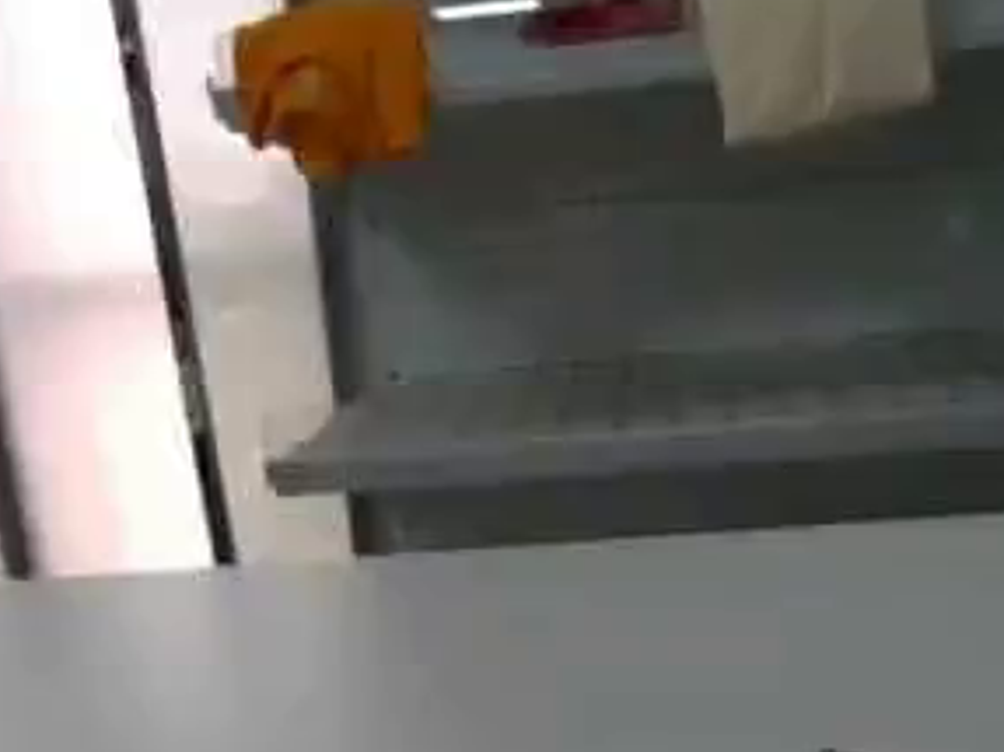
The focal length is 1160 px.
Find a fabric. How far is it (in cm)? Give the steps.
Pixel: (816, 8)
Edge pixels: (710, 59), (929, 15)
Size in pixels = √((929 - 710)² + (59 - 15)²) = 223 px
Physical size ≈ 19.5 cm
Depth = focal length · physical size / size in pixels = 1160 · 19.5 / 223 = 101.4 cm
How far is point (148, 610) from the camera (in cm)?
59.2
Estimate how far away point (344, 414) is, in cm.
139.1
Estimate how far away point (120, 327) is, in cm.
180.7
